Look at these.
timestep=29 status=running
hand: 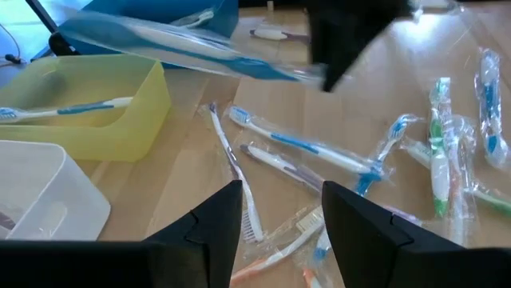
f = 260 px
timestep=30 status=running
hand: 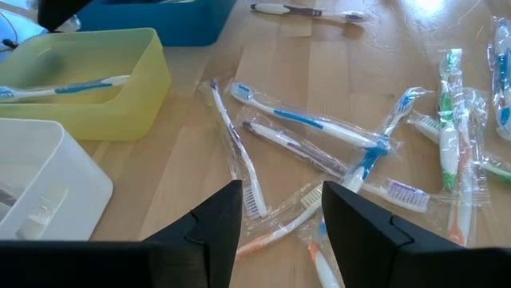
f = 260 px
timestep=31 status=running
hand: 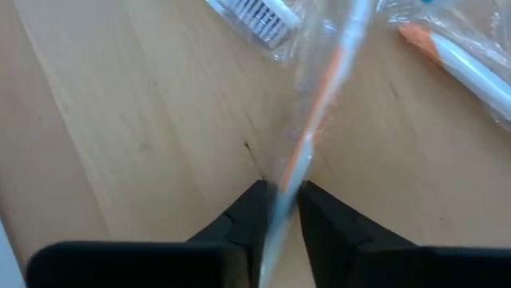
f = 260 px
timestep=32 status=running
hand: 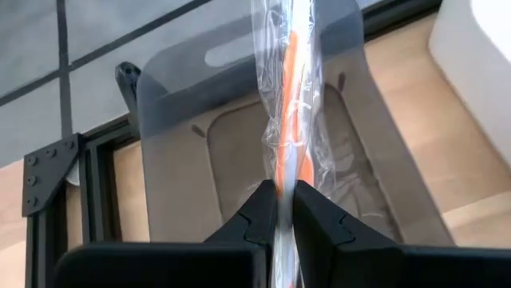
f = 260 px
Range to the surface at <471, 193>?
Looks like 17.0cm.

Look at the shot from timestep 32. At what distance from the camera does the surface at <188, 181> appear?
Looks like 22.1cm.

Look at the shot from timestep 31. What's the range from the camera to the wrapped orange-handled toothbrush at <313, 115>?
Close to 10.1cm.

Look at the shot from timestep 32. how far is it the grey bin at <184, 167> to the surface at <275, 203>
Somewhere around 15.9cm.

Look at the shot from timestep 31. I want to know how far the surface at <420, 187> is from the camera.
About 10.0cm.

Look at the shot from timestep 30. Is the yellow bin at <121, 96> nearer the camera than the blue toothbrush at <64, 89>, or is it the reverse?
The nearer one is the yellow bin.

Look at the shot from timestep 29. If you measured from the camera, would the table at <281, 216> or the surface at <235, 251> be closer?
The nearer one is the surface at <235, 251>.

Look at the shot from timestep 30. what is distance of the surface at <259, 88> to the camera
Maybe 31.5cm.

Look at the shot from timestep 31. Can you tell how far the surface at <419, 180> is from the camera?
Approximately 10.0cm.

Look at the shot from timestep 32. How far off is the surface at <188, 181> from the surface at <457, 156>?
Close to 20.5cm.

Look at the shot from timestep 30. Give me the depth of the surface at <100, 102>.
33.3cm.

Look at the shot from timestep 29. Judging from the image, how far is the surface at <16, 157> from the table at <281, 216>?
I'd say 24.9cm.

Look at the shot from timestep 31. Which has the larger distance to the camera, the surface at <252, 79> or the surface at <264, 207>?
The surface at <252, 79> is further.

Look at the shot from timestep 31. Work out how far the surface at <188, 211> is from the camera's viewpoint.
Looks like 10.7cm.

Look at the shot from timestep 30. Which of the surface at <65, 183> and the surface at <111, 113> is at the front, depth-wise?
I'd say the surface at <65, 183>.

